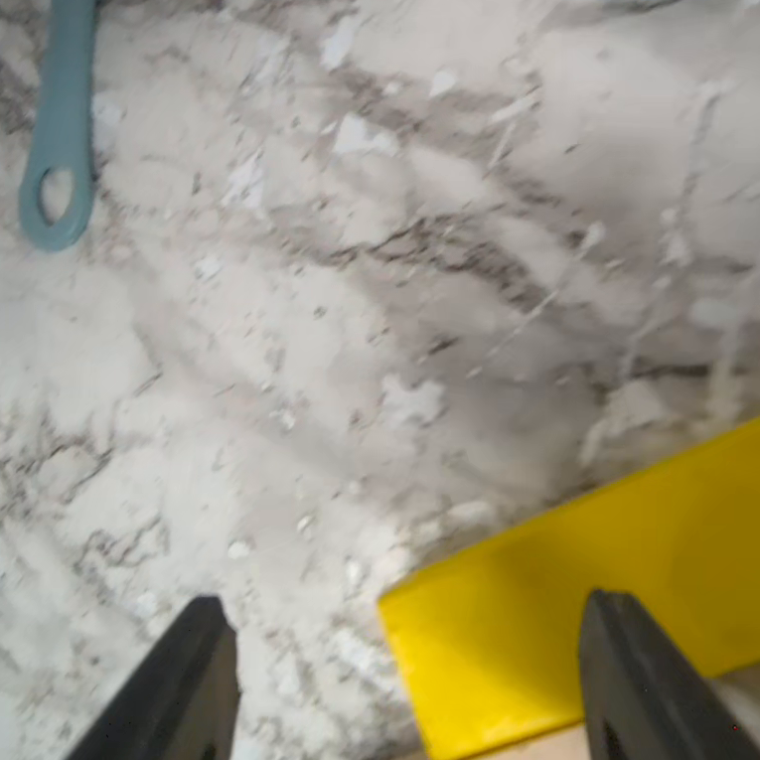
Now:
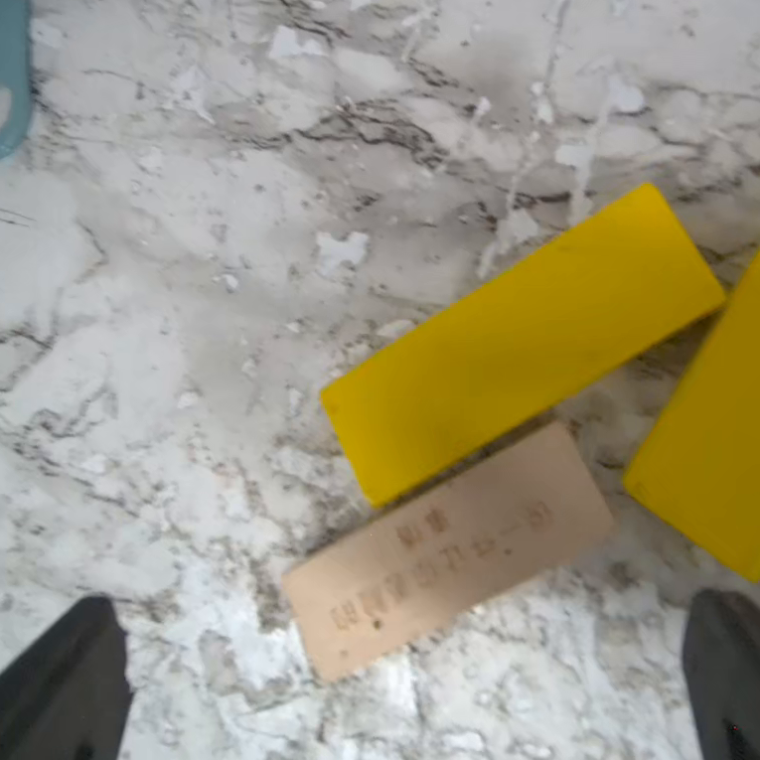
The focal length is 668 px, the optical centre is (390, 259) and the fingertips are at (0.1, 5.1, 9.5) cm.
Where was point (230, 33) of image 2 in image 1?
[292, 120]
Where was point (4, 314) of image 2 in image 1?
[65, 419]
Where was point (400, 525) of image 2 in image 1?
out of view
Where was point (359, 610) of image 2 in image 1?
out of view
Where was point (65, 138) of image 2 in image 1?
[123, 231]
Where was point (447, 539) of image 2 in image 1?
out of view
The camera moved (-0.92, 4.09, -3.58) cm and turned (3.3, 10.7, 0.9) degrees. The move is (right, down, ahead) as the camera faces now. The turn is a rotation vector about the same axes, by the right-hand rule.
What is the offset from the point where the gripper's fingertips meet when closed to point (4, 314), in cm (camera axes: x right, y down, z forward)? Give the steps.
In image 1: (65, 419)
Lens distortion: small
Corrected for the turn = (65, 419) rotated by (-3.3, -10.7, -0.9) degrees = (-111, 490)
Disparity in y = 490 - 314 = 176 px
Pixels from centre = 490 - 259 = 231 px
Depth = (focal length × move down - pixels from centre × move ahead) / disparity = (668 × 4.09 - 231 × (-3.58)) / 176 = (2732.12 - (-826.98)) / 176 = 3559.1 / 176 = 20.2 cm
Right of the camera = (x - centre x) × depth / focal length = (4 - 390) × 20.2 / 668 = -11.7 cm
Down from the camera = (y - centre y) × depth / focal length = (314 - 259) × 20.2 / 668 = 1.7 cm
From the fingertips = (right, down, depth) - fingertips = (-11.7, 1.7, 20.2) - (0.1, 5.1, 9.5) = (-11.8, -3.4, 10.7) cm
Between the fingers? no
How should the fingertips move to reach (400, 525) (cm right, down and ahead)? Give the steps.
In image 1: out of view, so can't triangulate
Depth ≈ 15.5 cm
Right of the camera ≈ 0.2 cm
Down from the camera ≈ 5.8 cm
From the fingertips = (right, down, depth) - fingertips = (0.2, 5.8, 15.5) - (0.1, 5.1, 9.5) = (0.1, 0.7, 6.0) cm
Between the fingers? no
